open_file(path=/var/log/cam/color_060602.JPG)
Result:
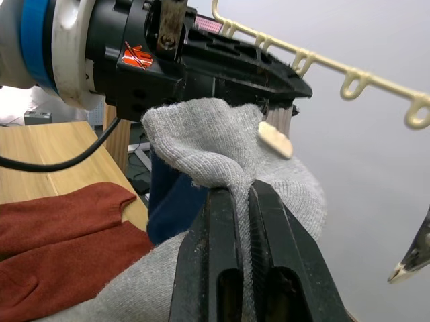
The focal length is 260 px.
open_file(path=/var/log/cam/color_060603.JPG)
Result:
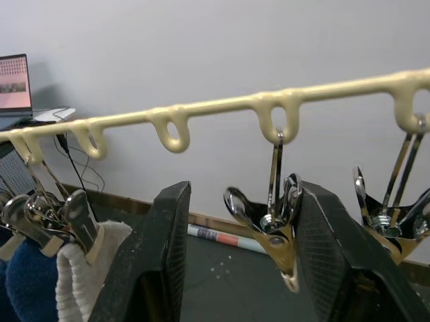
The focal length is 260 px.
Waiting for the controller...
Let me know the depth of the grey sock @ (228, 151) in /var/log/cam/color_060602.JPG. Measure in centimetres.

10.6

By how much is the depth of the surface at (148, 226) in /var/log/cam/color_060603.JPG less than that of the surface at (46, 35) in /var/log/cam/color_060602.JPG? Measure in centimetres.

3.5

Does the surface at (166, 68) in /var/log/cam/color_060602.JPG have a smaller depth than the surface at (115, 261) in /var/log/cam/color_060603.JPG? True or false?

false

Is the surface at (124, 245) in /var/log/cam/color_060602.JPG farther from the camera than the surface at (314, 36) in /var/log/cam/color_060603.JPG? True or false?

false

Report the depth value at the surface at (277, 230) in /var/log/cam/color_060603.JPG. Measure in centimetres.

9.8

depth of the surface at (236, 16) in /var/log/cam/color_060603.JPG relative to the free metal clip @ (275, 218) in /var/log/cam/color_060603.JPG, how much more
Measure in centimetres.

63.0

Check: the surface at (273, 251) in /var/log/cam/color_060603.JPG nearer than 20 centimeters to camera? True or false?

true

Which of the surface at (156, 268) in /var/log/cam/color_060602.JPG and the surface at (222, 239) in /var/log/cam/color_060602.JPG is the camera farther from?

surface at (156, 268) in /var/log/cam/color_060602.JPG

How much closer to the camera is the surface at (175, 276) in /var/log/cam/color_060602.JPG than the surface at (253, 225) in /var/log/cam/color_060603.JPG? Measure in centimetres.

4.1

